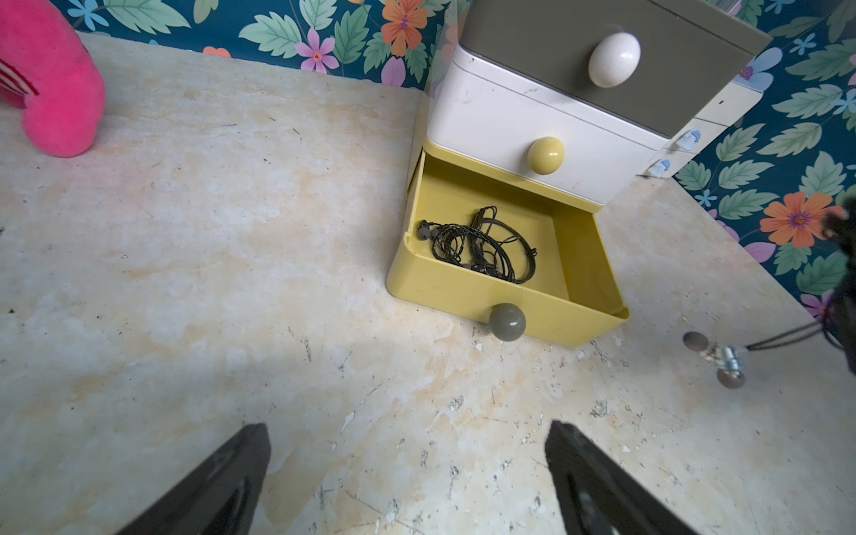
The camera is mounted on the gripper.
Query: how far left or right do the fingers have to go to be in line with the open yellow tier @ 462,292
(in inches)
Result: right by 1.5in
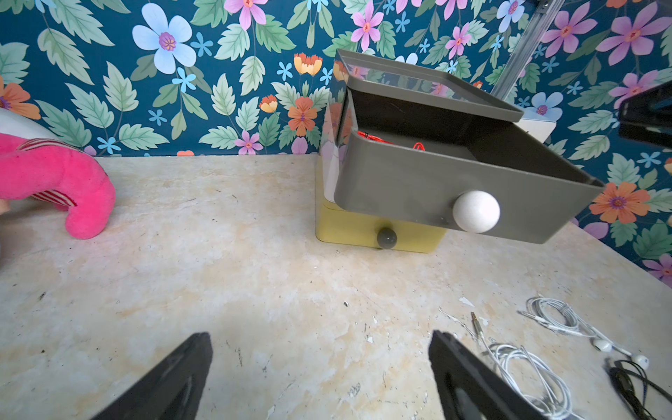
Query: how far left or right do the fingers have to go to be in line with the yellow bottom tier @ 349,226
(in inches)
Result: right by 1.4in
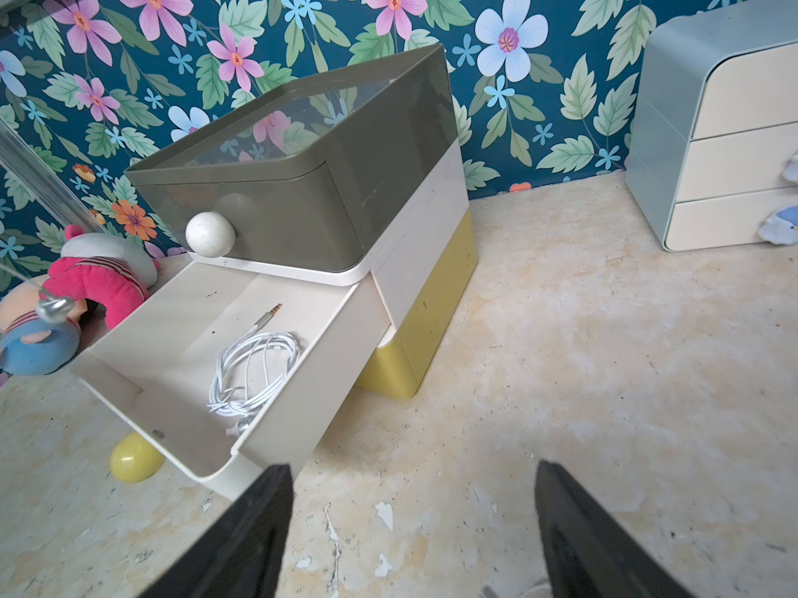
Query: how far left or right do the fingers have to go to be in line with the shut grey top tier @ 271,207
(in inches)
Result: left by 3.1in
